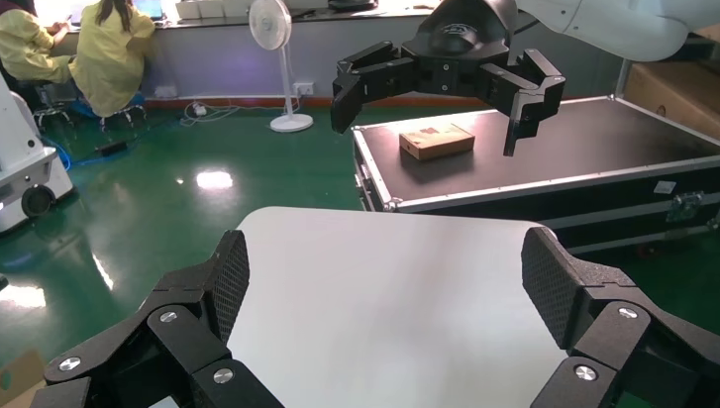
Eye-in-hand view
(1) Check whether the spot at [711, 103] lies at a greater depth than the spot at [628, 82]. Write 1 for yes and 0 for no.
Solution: 0
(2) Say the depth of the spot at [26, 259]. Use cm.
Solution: 205.8
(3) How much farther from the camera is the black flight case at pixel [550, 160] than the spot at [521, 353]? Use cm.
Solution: 85.5
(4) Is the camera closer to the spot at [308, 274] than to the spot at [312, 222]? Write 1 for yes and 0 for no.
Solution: 1
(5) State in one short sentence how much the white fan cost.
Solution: The photo can't show how much the fan cost.
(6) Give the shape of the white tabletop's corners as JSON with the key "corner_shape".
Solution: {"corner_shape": "rounded"}
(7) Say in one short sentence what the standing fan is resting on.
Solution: The standing fan is on the green floor.
